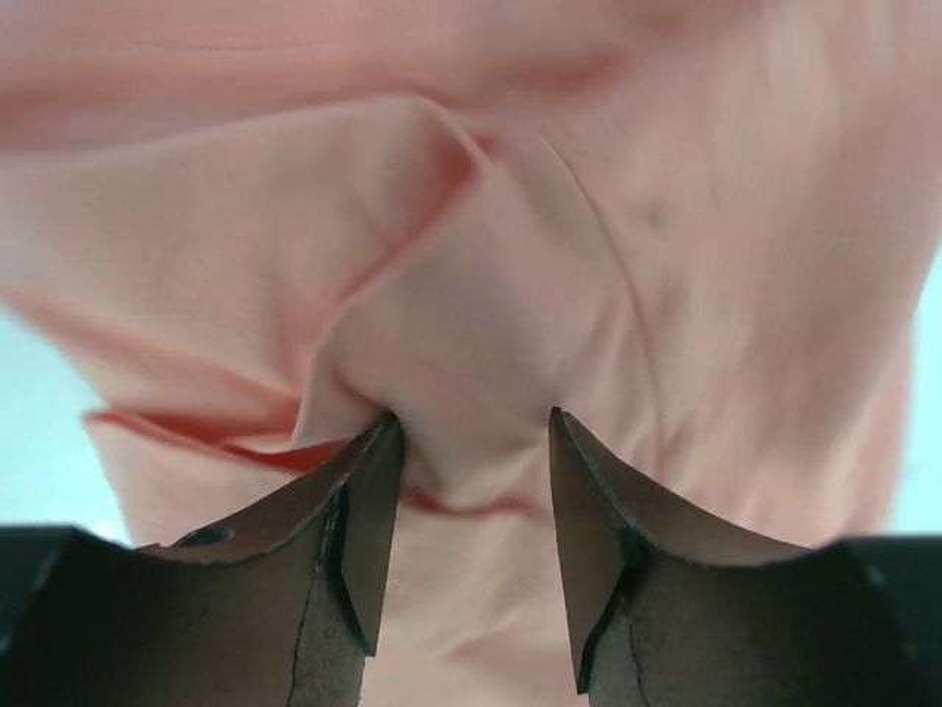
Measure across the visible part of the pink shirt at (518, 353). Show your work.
Real span ≈ 22.3 cm
Opposite edges: (65, 353), (907, 353)
Span in pixels = 907 - 65 = 842 px
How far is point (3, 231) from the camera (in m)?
0.114
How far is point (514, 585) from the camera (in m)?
0.168
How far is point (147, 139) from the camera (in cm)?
11.6
